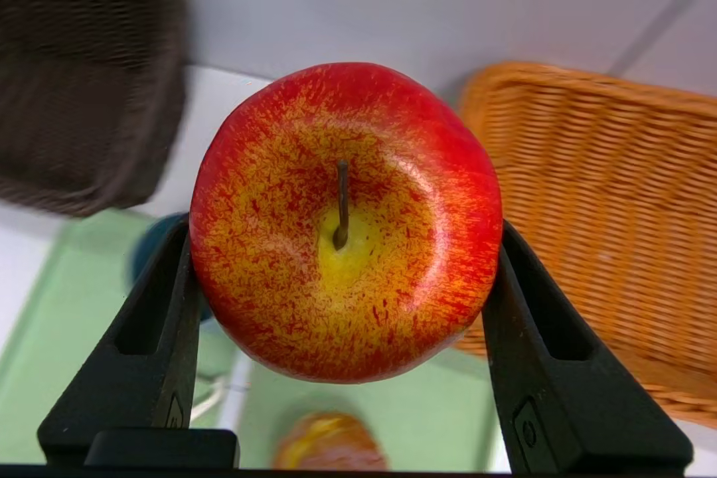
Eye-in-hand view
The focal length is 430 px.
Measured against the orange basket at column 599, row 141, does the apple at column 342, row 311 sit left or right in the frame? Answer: left
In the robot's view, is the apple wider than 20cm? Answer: No.
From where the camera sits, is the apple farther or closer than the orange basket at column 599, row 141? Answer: closer
